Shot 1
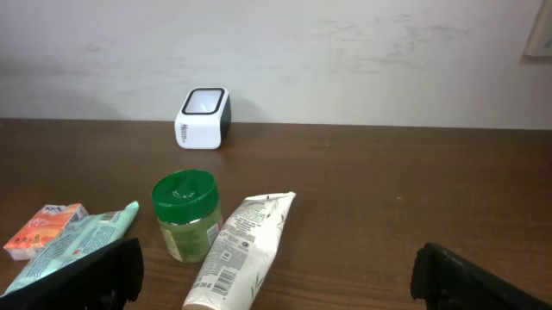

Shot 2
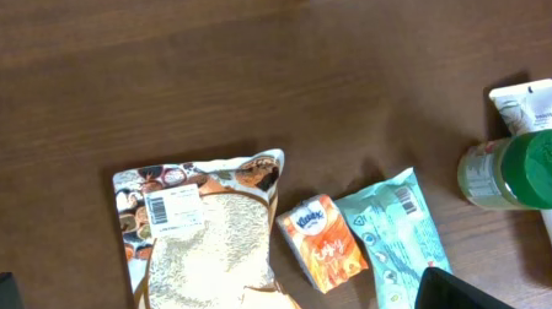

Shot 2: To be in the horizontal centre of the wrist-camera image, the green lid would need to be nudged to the left.
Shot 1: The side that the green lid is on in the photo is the left.
